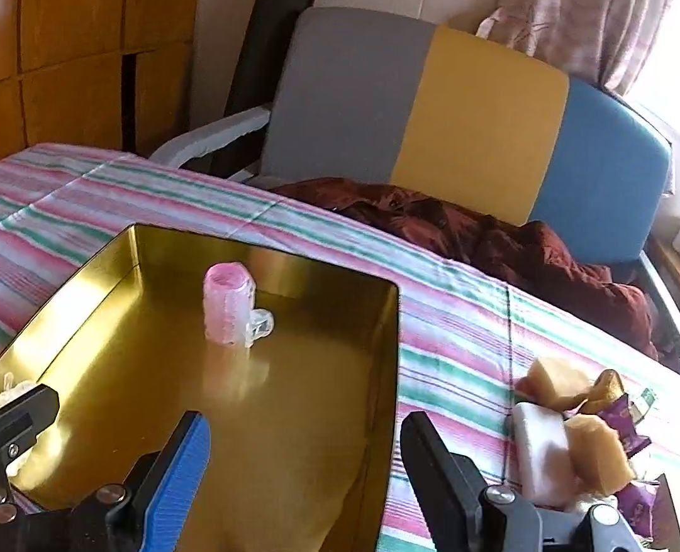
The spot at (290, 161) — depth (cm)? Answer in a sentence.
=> Seen from the camera, the spot at (290, 161) lies at a depth of 108.1 centimetres.
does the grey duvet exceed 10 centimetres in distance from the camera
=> No grey duvet in view, so I can't say.
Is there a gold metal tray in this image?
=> yes
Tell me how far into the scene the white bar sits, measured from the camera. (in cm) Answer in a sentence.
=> The white bar lies at roughly 28.1 centimetres from the camera.
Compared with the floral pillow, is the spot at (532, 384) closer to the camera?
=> I don't see any floral pillow in this image.
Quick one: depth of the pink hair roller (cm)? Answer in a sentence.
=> From the viewpoint of this photo, the pink hair roller is 30.0 centimetres away.
